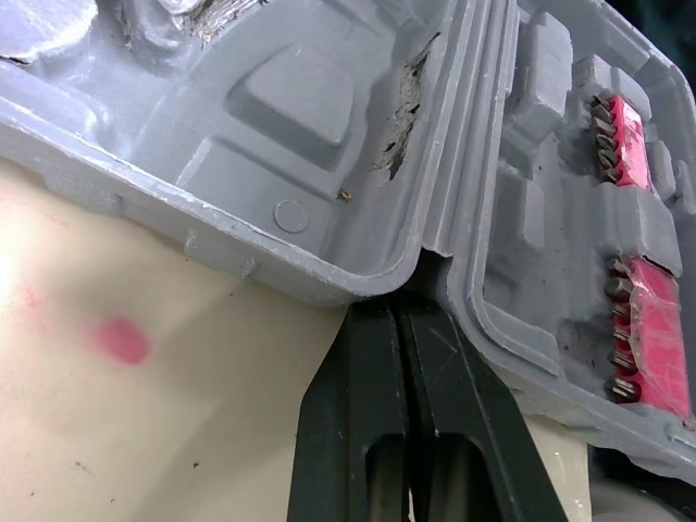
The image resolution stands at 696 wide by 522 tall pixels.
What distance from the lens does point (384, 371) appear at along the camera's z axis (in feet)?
0.22

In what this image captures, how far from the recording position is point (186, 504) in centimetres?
7.0

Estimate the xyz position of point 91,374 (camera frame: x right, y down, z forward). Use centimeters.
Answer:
(-4.4, 1.8, 7.1)

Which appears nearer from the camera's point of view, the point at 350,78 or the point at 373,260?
the point at 373,260

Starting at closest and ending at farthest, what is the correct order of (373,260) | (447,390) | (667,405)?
(447,390) < (373,260) < (667,405)

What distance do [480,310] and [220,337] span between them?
5.1 centimetres

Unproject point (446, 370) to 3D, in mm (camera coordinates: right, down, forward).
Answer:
(15, 16, 67)

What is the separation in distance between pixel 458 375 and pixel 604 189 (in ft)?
0.37

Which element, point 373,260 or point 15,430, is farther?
point 373,260

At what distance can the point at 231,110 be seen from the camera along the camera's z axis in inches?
3.74

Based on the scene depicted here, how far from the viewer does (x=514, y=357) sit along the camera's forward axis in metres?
0.09

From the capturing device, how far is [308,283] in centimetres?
7.6

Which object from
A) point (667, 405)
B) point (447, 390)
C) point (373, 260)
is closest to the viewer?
point (447, 390)

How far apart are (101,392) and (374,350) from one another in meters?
0.05

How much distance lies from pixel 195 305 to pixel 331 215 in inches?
1.45

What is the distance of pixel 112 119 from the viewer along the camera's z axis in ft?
0.26

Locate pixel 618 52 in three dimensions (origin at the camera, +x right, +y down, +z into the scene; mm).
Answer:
(126, -101, 198)

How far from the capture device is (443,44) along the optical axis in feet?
0.40

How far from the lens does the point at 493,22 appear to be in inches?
5.31

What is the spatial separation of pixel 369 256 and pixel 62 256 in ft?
0.19

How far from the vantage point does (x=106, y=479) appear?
0.220ft

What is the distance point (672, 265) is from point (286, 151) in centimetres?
12.3

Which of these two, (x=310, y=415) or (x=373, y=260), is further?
(x=373, y=260)
